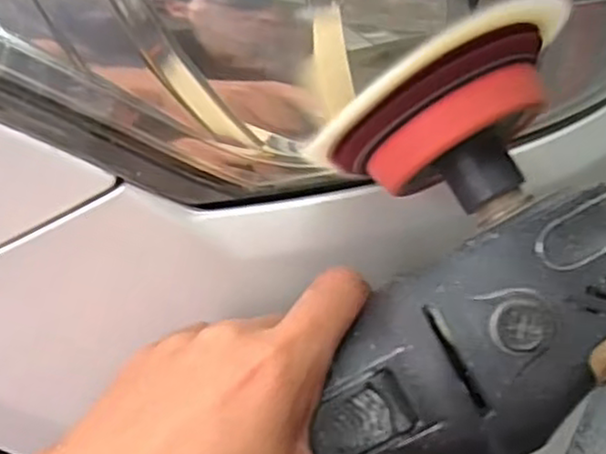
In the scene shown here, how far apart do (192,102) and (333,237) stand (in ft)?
0.273

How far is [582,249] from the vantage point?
0.236 meters

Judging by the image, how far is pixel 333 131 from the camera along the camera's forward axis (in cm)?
25.3

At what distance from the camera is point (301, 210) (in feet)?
1.019

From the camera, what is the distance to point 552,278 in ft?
0.775

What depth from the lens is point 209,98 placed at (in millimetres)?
298

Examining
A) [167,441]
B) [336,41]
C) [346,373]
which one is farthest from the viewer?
[336,41]

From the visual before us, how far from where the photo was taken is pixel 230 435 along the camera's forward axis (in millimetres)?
222

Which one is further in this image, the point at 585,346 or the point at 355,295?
the point at 355,295

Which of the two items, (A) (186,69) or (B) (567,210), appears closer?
(B) (567,210)

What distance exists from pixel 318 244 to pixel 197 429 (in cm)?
11.6

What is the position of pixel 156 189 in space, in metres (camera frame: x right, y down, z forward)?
(-0.060, -0.015, 0.295)

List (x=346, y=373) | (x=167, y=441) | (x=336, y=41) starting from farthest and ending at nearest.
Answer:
(x=336, y=41), (x=346, y=373), (x=167, y=441)

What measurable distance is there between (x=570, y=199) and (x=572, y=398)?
6.5cm

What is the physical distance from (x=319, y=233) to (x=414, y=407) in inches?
3.92

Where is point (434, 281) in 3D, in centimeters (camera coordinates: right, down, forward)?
(4.4, 1.8, 24.4)

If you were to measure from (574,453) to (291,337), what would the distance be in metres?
0.799

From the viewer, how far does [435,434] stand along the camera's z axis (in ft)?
0.782

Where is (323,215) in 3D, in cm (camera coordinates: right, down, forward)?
(0.9, -0.5, 31.2)

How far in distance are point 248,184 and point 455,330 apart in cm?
11.4

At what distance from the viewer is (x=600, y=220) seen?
0.779 feet

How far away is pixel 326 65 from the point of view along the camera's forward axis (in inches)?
11.47

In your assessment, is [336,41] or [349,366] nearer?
[349,366]
